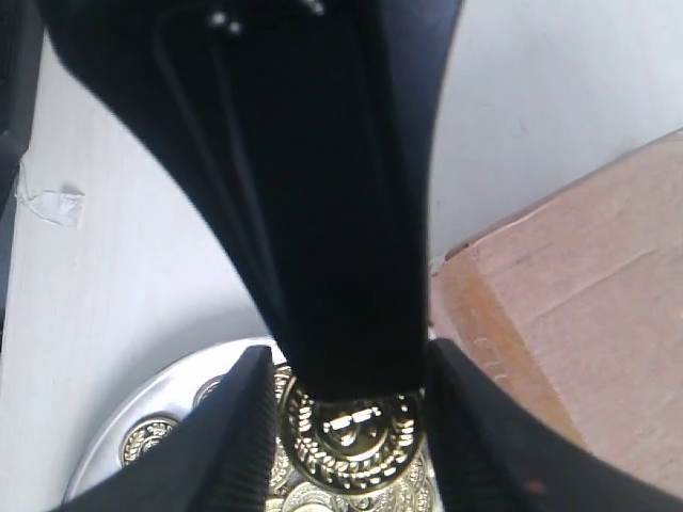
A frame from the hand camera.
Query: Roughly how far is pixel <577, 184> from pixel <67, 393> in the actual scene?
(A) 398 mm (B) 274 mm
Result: (B)
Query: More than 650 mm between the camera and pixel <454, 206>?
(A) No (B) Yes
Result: (A)
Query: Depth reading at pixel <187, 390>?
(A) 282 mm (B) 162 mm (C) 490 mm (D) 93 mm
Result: (A)
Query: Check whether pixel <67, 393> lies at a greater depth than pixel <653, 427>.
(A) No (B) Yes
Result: (B)
